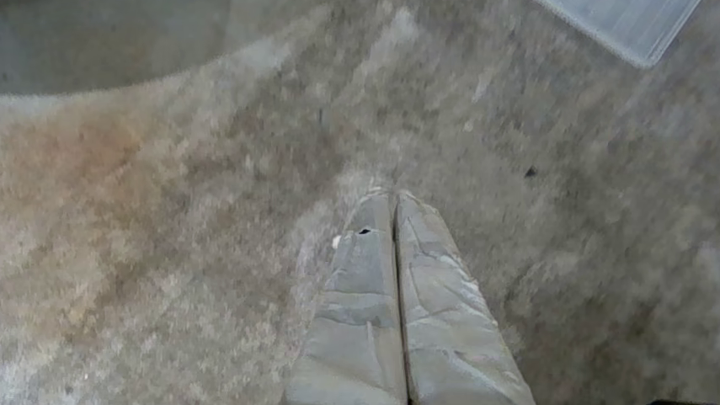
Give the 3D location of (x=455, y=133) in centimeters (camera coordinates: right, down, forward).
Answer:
(10.9, -7.9, 64.5)

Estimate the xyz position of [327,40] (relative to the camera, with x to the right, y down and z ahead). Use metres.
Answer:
(-0.040, -0.191, 0.664)

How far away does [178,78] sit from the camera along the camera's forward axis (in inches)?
25.58

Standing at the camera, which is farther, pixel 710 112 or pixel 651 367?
pixel 710 112

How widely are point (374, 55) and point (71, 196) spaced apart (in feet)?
1.281

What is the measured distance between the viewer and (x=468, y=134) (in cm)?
64.6

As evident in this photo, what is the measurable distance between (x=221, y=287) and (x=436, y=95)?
0.334 meters

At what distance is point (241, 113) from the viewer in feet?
2.110

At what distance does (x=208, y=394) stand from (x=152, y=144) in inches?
11.54

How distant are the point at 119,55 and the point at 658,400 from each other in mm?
709

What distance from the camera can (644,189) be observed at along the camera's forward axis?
63.9 cm

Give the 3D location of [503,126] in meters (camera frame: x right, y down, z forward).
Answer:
(0.165, -0.087, 0.648)

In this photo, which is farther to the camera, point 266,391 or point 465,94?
point 465,94

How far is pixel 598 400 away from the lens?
593mm

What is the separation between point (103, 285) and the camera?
0.599 meters

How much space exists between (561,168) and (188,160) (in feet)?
1.413

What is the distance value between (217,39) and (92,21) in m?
0.155

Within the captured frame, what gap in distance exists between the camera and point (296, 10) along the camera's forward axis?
0.671 metres

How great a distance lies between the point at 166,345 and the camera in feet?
1.929

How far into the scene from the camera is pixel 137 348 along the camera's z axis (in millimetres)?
587
